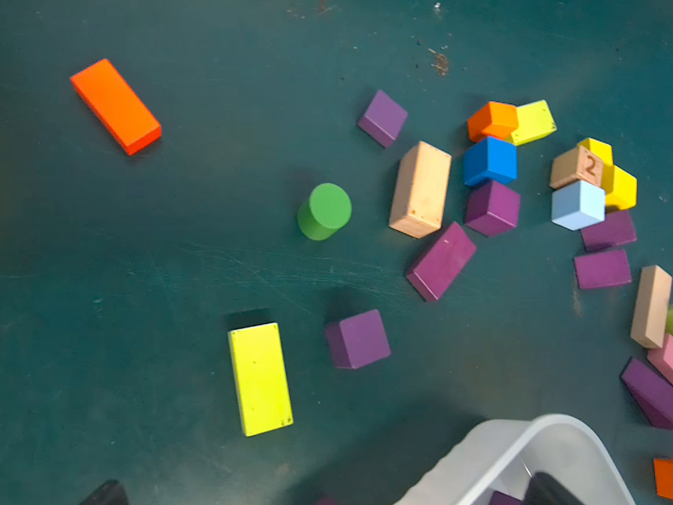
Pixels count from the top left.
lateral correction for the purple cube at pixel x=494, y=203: Right
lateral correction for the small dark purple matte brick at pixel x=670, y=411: Right
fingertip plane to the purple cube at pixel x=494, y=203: 9.1 inches
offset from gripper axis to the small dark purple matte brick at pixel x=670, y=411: Right by 12.2 inches / down by 7.3 inches
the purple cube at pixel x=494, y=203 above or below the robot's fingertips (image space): Above
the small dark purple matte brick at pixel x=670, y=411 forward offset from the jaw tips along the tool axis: 7.7 inches
